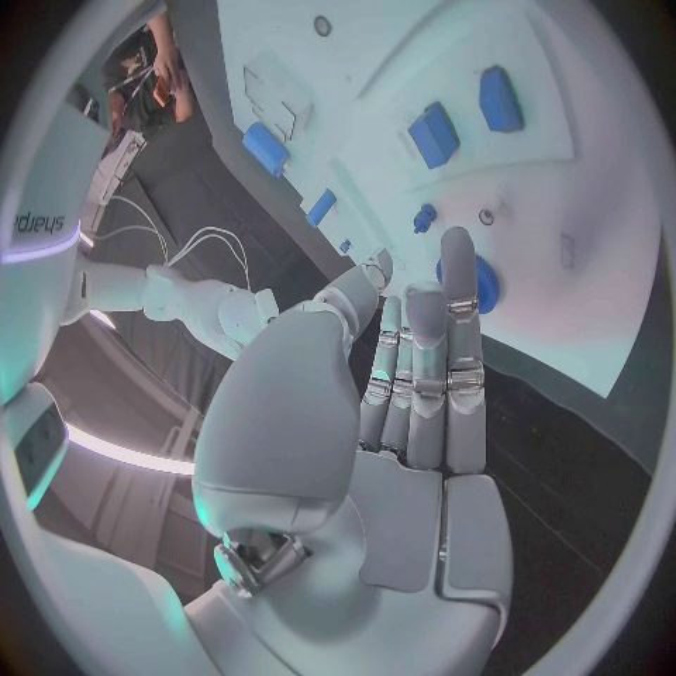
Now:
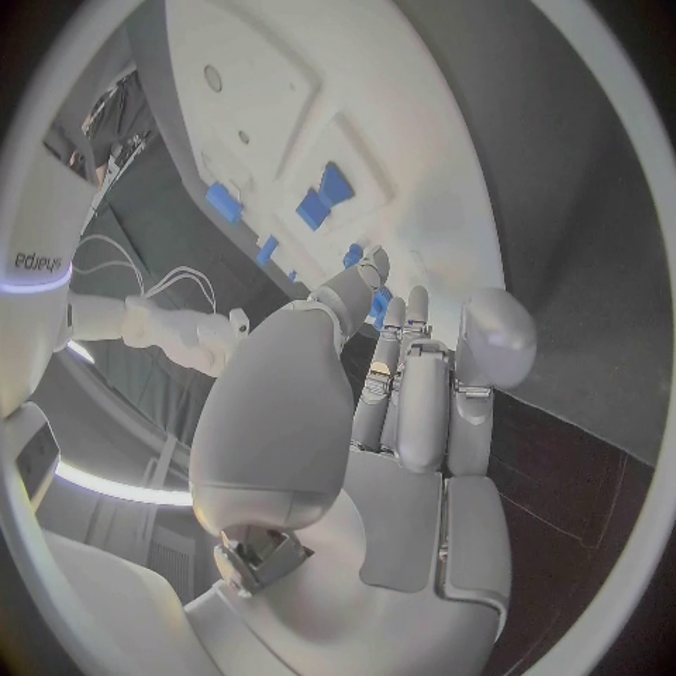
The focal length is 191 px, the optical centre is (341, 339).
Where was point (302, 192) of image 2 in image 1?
[409, 113]
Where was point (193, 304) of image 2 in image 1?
[220, 275]
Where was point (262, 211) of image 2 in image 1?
[318, 157]
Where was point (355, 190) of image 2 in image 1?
[521, 123]
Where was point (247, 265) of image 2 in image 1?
[278, 239]
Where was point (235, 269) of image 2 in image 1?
[266, 242]
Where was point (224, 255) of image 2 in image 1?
[255, 227]
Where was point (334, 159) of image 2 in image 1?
[498, 66]
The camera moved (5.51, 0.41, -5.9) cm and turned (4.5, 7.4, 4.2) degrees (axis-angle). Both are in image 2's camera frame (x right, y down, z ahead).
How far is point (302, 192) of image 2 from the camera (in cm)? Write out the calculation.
Same point in image 1: (409, 113)
Lens distortion: too large to triangulate
Estimated depth ≈ 14.8 cm
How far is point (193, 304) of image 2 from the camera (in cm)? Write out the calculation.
Same point in image 1: (220, 275)
Lens distortion: too large to triangulate
Estimated depth ≈ 108.8 cm
